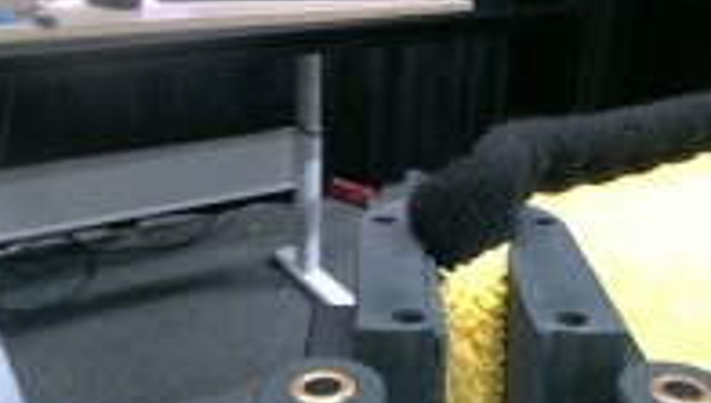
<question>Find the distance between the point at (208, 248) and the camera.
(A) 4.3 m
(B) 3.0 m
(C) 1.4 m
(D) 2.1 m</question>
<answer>D</answer>
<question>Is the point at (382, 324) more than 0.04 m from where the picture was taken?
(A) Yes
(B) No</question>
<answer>A</answer>
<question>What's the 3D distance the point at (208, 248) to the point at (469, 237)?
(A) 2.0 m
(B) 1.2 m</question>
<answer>A</answer>
